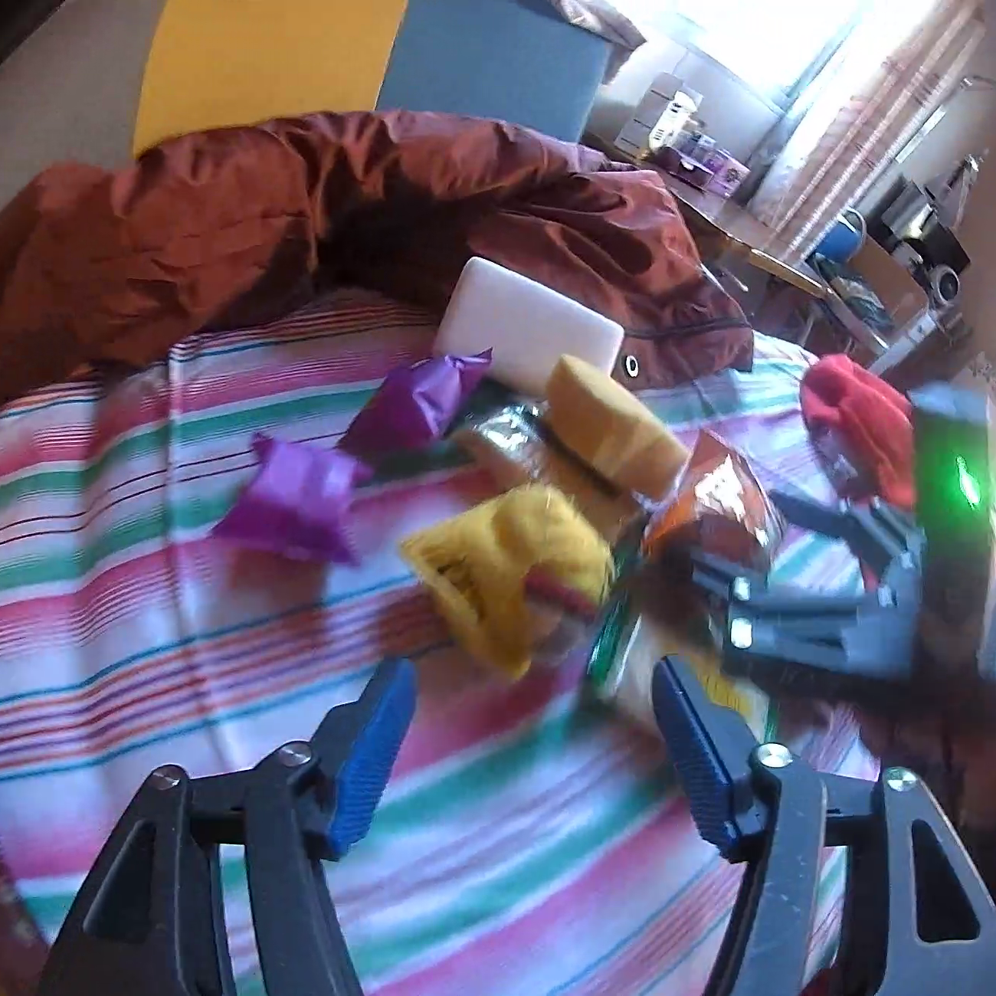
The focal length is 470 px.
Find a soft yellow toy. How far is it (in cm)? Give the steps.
Pixel: (476, 558)
Edges: (446, 618), (591, 526)
Size in pixels = √((591 - 446)² + (618 - 526)²) = 172 px
True size ≈ 6.1 cm
Distance from the camera = focal length · true size / size in pixels = 470 · 6.1 / 172 = 16.7 cm
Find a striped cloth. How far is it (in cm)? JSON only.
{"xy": [234, 662], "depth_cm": 13.7}
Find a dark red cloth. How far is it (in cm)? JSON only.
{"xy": [843, 399], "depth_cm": 38.0}
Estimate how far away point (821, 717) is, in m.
0.221
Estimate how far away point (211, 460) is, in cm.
16.6
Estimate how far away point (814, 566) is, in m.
0.307
